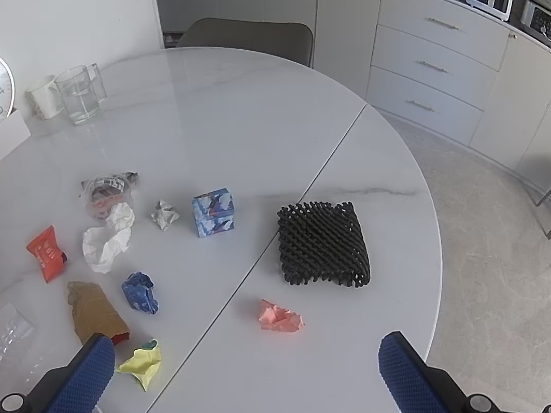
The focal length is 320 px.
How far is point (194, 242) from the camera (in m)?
0.427
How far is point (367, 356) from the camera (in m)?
0.327
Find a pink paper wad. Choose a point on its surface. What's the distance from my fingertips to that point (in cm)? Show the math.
Where the fingertips would meet: at (248, 335), depth: about 12.9 cm
Pink paper wad: at (281, 317), depth: about 34.5 cm
Ahead = object depth - fingertip depth = 34.5 - 12.9 = 21.6 cm
Right of the fingertips: about 3.8 cm
Down from the fingertips: about 4.1 cm
Total distance = sqrt(ahead^2 + right^2 + down^2) = sqrt(21.6^2 + 3.8^2 + 4.1^2) = 22.3 cm
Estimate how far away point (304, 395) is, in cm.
30.7
